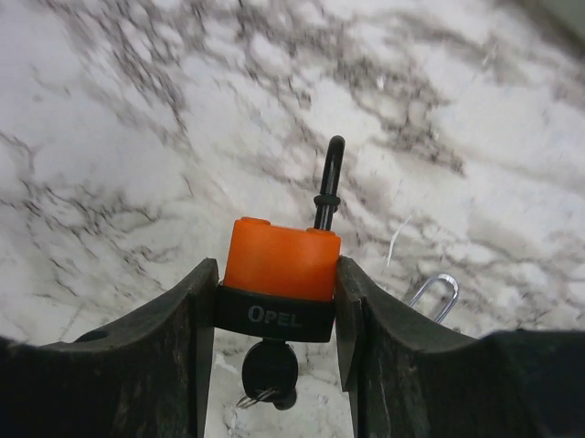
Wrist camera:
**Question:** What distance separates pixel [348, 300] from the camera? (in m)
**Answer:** 0.102 metres.

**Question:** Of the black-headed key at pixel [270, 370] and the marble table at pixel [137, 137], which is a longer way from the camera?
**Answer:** The marble table.

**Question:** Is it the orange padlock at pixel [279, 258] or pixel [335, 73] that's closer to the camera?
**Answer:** The orange padlock at pixel [279, 258].

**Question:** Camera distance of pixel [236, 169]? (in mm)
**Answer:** 246 millimetres.

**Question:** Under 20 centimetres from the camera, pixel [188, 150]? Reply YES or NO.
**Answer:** NO.

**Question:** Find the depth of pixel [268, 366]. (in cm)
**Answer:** 13.9 centimetres.

